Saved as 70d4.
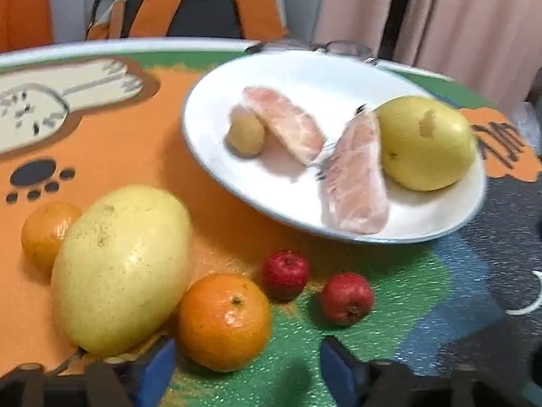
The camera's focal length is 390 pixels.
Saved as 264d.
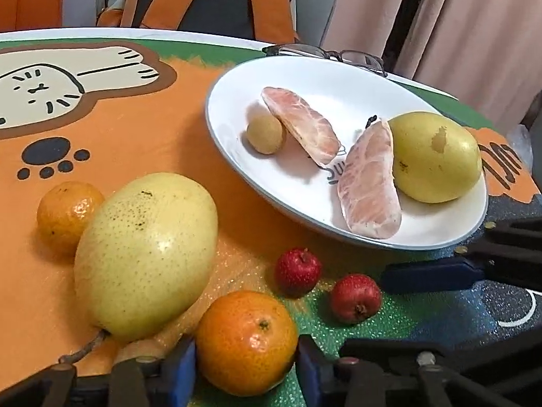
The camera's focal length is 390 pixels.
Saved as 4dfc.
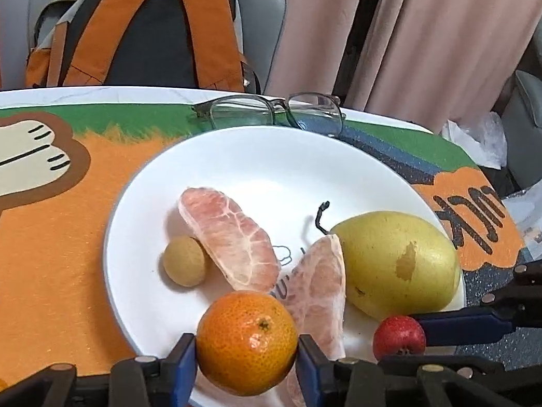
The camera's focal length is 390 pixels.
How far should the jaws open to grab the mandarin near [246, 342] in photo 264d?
I'd estimate 1.6 inches.
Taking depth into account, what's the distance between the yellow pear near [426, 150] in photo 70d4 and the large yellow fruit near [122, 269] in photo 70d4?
Approximately 7.1 inches.
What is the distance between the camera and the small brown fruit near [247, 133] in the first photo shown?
The small brown fruit near [247, 133] in the first photo shown sits about 9.4 inches away.
